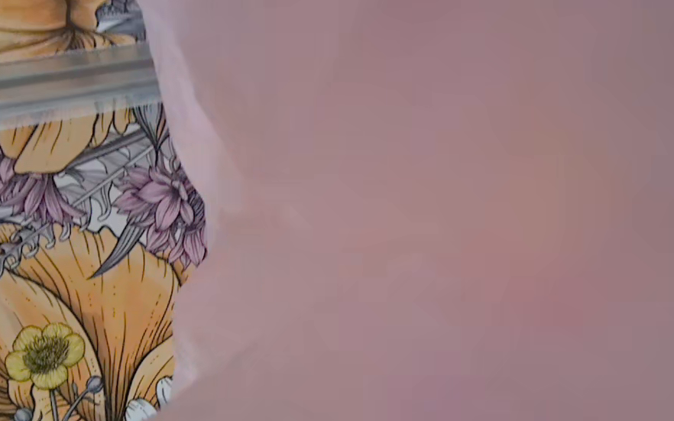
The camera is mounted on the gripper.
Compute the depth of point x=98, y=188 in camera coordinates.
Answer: The depth is 51.8 cm.
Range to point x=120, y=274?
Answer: The depth is 51.2 cm.
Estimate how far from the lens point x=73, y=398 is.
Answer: 48.3 cm from the camera.
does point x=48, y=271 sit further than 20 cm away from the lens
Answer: yep
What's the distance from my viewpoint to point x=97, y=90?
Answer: Approximately 51.8 cm.
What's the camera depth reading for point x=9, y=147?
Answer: Point x=9, y=147 sits about 49.9 cm away.
